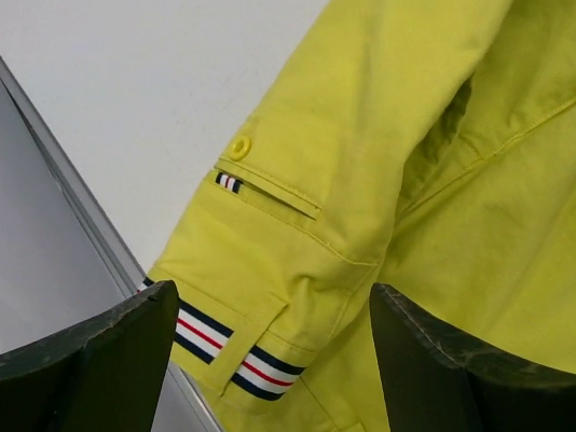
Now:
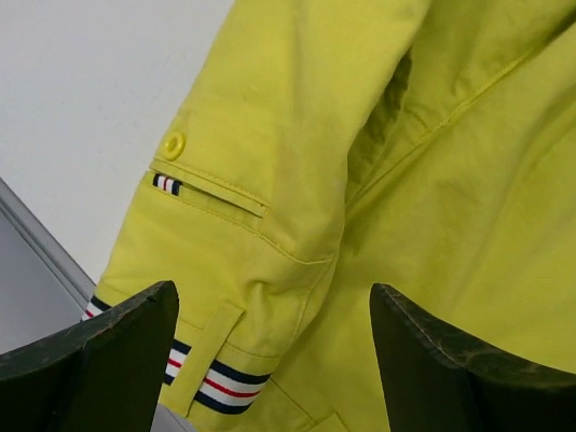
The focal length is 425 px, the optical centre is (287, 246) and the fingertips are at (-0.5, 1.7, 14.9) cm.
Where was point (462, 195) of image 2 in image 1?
[509, 218]
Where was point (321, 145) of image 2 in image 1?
[380, 155]
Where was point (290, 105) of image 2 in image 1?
[354, 118]
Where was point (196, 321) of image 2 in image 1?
[241, 308]
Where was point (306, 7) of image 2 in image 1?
[378, 33]
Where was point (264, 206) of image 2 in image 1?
[318, 208]
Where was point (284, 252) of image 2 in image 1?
[333, 250]
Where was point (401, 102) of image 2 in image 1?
[458, 127]
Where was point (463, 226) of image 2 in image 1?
[507, 249]
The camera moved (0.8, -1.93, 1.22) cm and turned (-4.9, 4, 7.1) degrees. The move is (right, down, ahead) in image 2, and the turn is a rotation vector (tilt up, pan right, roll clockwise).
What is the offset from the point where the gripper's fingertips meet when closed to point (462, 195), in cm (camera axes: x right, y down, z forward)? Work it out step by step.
In image 1: (509, 218)
Lens distortion: small
With the camera's turn undone = (509, 218) rotated by (4.9, -4, -7.1) degrees = (468, 158)
Disparity in y = 158 − 195 = -37 px
Pixels from centre = 158 − 246 = -88 px
Depth = (focal length × move down − pixels from centre × move ahead) / disparity = (425 × (-1.93) − (-88) × 1.22) / (-37) = (-820.25 − (-107.36)) / (-37) = -712.89 / (-37) = 19.3 cm
Right of the camera = (x − centre x) × depth / focal length = (462 − 287) × 19.3 / 425 = 7.9 cm
Down from the camera = (y − centre y) × depth / focal length = (195 − 246) × 19.3 / 425 = -2.3 cm
From the fingertips = (right, down, depth) − fingertips = (7.9, -2.3, 19.3) − (-0.5, 1.7, 14.9) = (8.4, -4.0, 4.4) cm
Between the fingers? no
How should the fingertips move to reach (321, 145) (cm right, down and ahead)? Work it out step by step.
In image 1: (380, 155)
Lens distortion: small
With the camera's turn undone = (380, 155) rotated by (4.9, -4, -7.1) degrees = (337, 108)
Disparity in y = 108 − 145 = -37 px
Pixels from centre = 108 − 246 = -138 px
Depth = (focal length × move down − pixels from centre × move ahead) / disparity = (425 × (-1.93) − (-138) × 1.22) / (-37) = (-820.25 − (-168.36)) / (-37) = -651.89 / (-37) = 17.6 cm
Right of the camera = (x − centre x) × depth / focal length = (321 − 287) × 17.6 / 425 = 1.4 cm
Down from the camera = (y − centre y) × depth / focal length = (145 − 246) × 17.6 / 425 = -4.2 cm
From the fingertips = (right, down, depth) − fingertips = (1.4, -4.2, 17.6) − (-0.5, 1.7, 14.9) = (1.9, -5.9, 2.7) cm
Between the fingers? no
